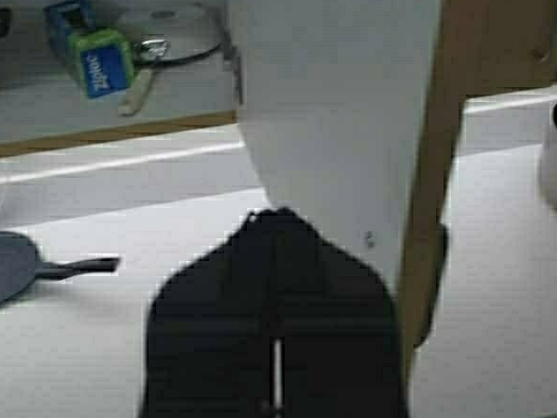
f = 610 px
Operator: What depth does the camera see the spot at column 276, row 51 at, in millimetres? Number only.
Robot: 445
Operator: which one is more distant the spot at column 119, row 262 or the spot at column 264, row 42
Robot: spot at column 119, row 262
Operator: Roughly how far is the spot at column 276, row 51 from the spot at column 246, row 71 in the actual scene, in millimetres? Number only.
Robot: 127
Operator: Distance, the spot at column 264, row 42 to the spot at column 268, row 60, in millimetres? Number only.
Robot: 17
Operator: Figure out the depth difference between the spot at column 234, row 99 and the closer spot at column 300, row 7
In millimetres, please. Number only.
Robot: 273
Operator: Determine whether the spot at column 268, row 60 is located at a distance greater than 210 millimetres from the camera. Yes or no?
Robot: yes
